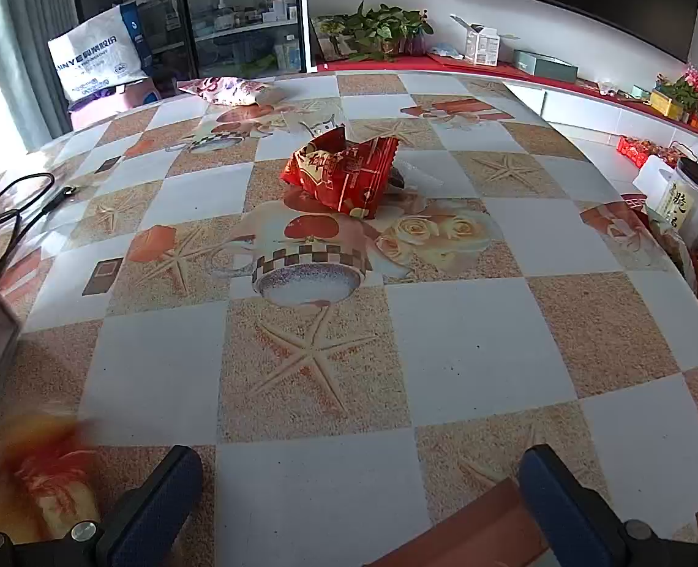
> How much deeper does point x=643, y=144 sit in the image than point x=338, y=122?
136.1 centimetres
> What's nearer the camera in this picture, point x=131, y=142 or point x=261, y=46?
point x=131, y=142
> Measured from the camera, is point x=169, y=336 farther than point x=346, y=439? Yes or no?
yes
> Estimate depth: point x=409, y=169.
23.1 centimetres
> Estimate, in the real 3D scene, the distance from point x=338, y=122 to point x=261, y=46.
145.6 centimetres
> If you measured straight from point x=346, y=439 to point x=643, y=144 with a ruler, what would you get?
252.2 centimetres
